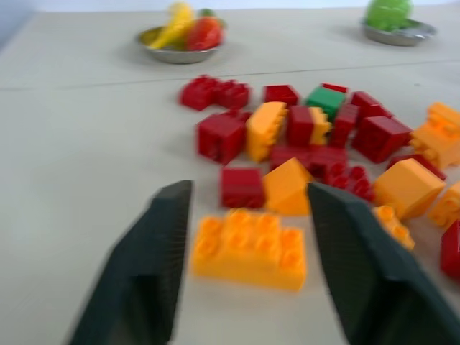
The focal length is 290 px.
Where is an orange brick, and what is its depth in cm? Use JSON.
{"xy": [248, 249], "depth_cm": 15.6}
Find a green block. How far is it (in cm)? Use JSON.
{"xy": [325, 99], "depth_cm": 28.6}
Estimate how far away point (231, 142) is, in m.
0.243
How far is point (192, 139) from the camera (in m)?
0.274
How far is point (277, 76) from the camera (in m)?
0.406
